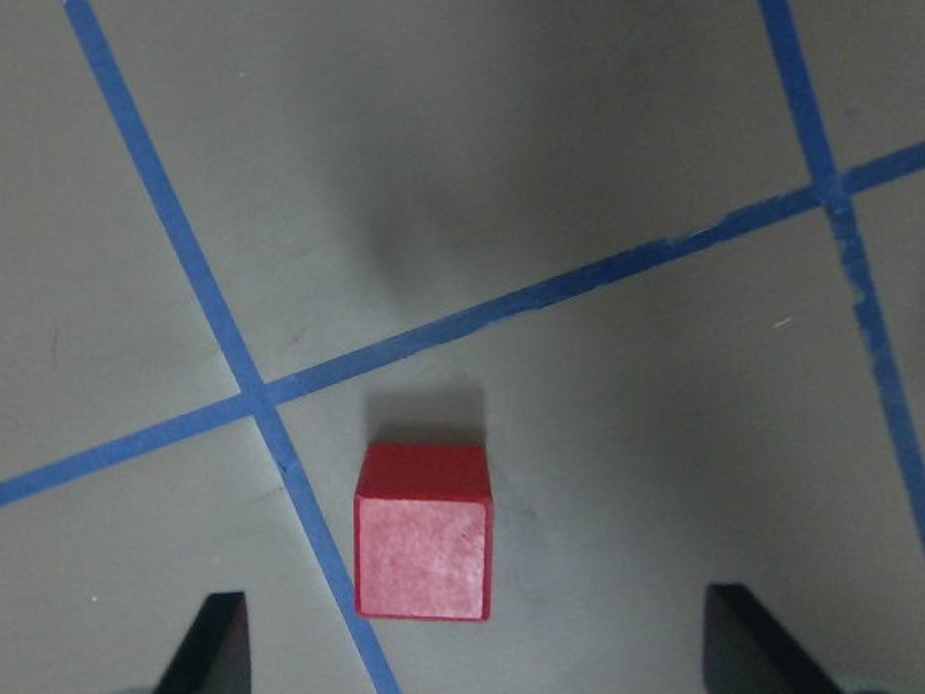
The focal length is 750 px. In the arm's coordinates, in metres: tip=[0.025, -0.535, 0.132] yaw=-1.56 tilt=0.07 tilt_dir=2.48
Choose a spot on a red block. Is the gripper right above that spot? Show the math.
Red block: pixel (425, 510)
Going straight down, the gripper lands at: (462, 414)
Offset right in the image ≈ -0.014 m
Offset up in the image ≈ -0.022 m
Image right, in the arm's axes = (cos(yaw), sin(yaw)) = (cos(-1.56), sin(-1.56)) = (0.011, -1.000)
Image up, in the arm's axes = (-sin(yaw), cos(yaw)) = (1.000, 0.011)
Move = offset right × image right + offset up × image up = -0.014 × (0.011, -1.000) + (-0.022) × (1.000, 0.011) = (-0.022, 0.014) m
Target = tip + move = (0.025, -0.535) + (-0.022, 0.014) = (0.003, -0.521) m
Length of the move = √((-0.022)² + 0.014²) = 0.026 m
Lined up (within 0.02 m)? 0.026 ≥ 0.02, so no
